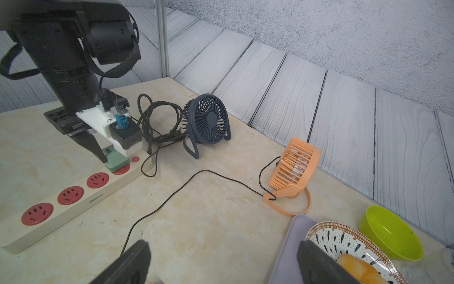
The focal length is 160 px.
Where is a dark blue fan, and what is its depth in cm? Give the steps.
Position in the image: (205, 116)
Edges: (189, 101), (214, 143)
Apparent size = sqrt((214 - 189)**2 + (143 - 101)**2) = 49 px
Real size ~ 12.1 cm
Depth = focal length * real size / apparent size = 160 * 12.1 / 49 = 39.5 cm
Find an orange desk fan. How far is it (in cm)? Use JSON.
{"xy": [294, 172], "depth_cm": 32.9}
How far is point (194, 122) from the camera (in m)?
0.386
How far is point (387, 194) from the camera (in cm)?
45.5
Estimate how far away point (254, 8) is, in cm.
45.5
